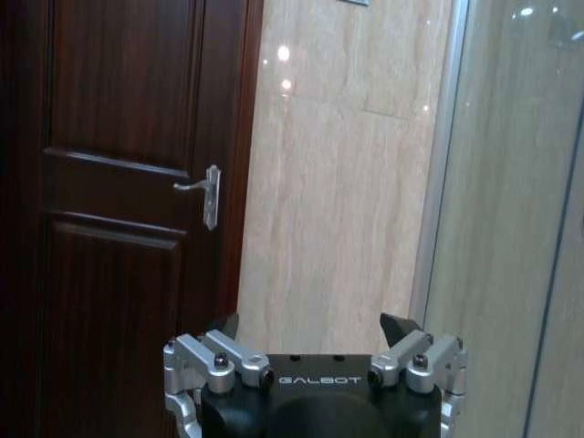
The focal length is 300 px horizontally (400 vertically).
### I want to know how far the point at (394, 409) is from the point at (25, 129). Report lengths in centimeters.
116.2 centimeters

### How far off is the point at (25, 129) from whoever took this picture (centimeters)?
86.5 centimeters

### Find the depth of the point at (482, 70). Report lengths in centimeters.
71.8 centimeters

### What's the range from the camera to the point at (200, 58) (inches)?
34.7 inches

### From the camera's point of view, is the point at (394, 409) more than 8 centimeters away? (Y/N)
Y

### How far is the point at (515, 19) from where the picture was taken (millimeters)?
627 millimeters

